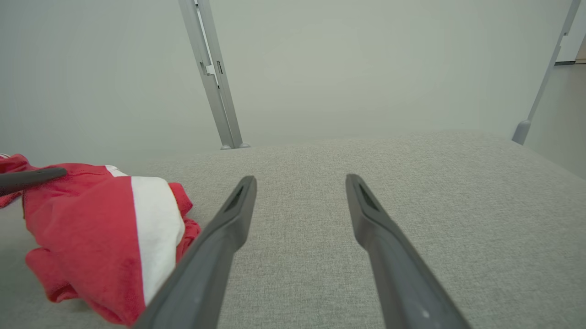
Is the spot at pixel x=479, y=239 or is the garment near x=91, y=228 the farther one from the camera?
A. the spot at pixel x=479, y=239 B. the garment near x=91, y=228
A
By how much does the camera's distance to the spot at pixel x=306, y=109 exceed its distance to the spot at pixel x=475, y=172?
A. 0.266 m B. 0.946 m C. 0.620 m D. 0.406 m
D
How do the spot at pixel x=456, y=195 and the spot at pixel x=182, y=226 compare, which is closer to the camera?
A. the spot at pixel x=456, y=195 B. the spot at pixel x=182, y=226
B
